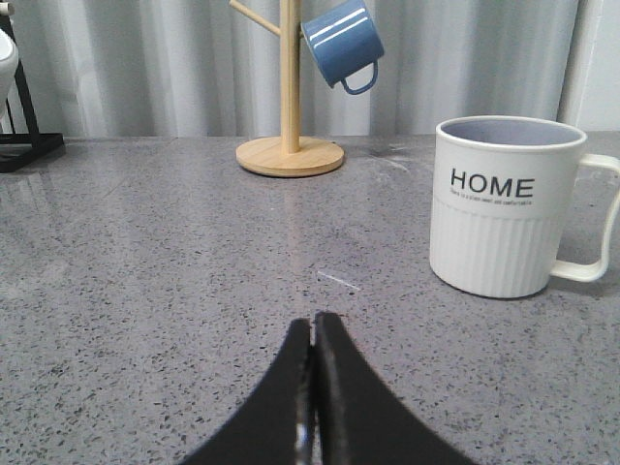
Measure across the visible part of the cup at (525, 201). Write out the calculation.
Actual size ≈ 11.6 cm
Edge pixels: (519, 296), (531, 118)
Size in pixels = √((531 − 519)² + (296 − 118)²) = 178 px
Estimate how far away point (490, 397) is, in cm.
22.2
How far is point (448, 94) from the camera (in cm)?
70.7
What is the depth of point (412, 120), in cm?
72.6
